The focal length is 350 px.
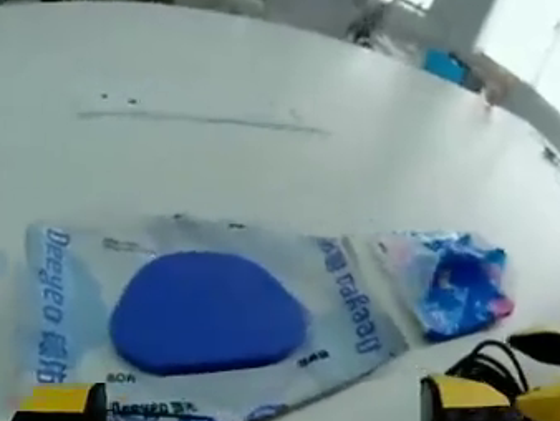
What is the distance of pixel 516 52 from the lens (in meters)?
1.888

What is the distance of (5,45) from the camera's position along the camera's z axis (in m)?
0.388

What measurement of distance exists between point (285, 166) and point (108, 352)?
0.236 m

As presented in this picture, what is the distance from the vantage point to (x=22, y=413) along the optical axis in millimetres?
65

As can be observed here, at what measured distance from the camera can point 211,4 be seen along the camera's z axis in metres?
2.486

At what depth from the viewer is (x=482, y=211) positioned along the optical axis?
0.425 metres

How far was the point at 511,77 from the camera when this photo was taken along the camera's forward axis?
6.394 feet

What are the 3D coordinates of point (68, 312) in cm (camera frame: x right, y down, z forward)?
(-10.8, 5.1, 15.2)

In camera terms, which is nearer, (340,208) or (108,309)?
(108,309)

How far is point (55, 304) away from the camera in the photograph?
0.481 feet

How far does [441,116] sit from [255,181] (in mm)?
576

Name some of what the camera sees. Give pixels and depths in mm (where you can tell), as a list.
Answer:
- white table (186, 75): 431 mm
- blue packet (451, 282): 273 mm
- cable coil (496, 365)

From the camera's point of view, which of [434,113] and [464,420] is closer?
[464,420]

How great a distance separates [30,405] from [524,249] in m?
0.524

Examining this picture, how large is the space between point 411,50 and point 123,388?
2019 mm

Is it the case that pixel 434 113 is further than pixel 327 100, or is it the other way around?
pixel 434 113

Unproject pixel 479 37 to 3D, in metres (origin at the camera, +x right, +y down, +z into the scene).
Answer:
(1.534, -1.333, 2.131)

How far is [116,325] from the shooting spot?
158 millimetres
